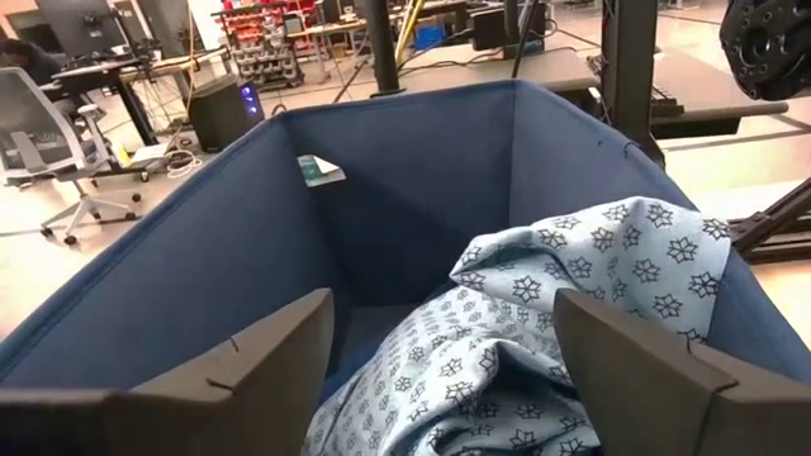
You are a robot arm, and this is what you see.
How far forward, along the gripper's axis, is the light-blue patterned cloth at x=583, y=267 from the tips of the jaws in centimeters? -> Looks like 3.6 centimeters.
For the next grasp on the light-blue patterned cloth at x=583, y=267, shift left or shift right? -> Easy: right.
